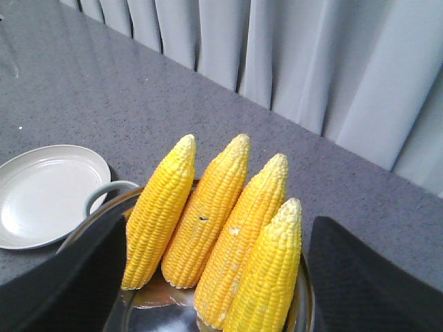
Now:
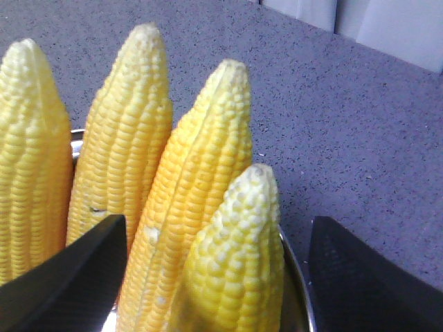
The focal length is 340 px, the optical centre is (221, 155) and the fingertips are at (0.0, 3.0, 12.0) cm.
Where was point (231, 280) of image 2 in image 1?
[281, 243]
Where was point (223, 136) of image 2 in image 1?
[275, 186]
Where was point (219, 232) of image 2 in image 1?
[277, 224]
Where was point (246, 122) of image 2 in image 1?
[285, 181]
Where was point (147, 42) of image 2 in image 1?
[244, 142]
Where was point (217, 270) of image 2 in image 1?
[276, 239]
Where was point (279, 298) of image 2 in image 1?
[298, 259]
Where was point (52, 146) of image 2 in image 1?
[188, 184]
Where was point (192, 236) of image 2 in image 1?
[256, 232]
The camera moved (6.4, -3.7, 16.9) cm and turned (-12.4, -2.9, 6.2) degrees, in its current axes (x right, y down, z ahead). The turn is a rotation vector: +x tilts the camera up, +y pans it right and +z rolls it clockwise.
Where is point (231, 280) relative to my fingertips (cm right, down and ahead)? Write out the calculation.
In image 1: (281, 243)
Lens distortion: small
With the camera's turn undone = (281, 243) rotated by (12.4, 2.9, -6.2) degrees = (302, 160)
Shift in y = 160 - 280 = -120 px
Pixels from centre = 160 - 155 = 5 px
Depth = (focal length · move down - pixels from centre · move ahead) / shift = (340 · (-3.7) - 5 · 16.9) / (-120) = (-1258 - 84.5) / (-120) = -1342.5 / (-120) = 11.2 cm
Right of the camera = (x - centre x) · depth / focal length = (231 - 221) · 11.2 / 340 = 0.3 cm
Down from the camera = (y - centre y) · depth / focal length = (280 - 155) · 11.2 / 340 = 4.1 cm
Offset = (right, down, depth) - fingertips = (0.3, 4.1, 11.2) - (0.0, 3.0, 12.0) = (0.3, 1.1, -0.8) cm
If I closed now, would that point be between the fingertips? yes
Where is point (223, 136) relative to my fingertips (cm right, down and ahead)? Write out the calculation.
In image 1: (275, 186)
Lens distortion: small
With the camera's turn undone = (275, 186) rotated by (12.4, 2.9, -6.2) degrees = (292, 105)
Shift in x = 292 - 223 = 69 px
Pixels from centre = 292 - 221 = 71 px
Depth = (focal length · move right - pixels from centre · move ahead) / shift = (340 · 6.4 - 71 · 16.9) / 69 = (2176 - 1199.9) / 69 = 976.1 / 69 = 14.1 cm
Right of the camera = (x - centre x) · depth / focal length = (223 - 221) · 14.1 / 340 = 0.1 cm
Down from the camera = (y - centre y) · depth / focal length = (136 - 155) · 14.1 / 340 = -0.8 cm
Offset = (right, down, depth) - fingertips = (0.1, -0.8, 14.1) - (0.0, 3.0, 12.0) = (0.1, -3.8, 2.1) cm
If I closed now, would that point be between the fingertips? no
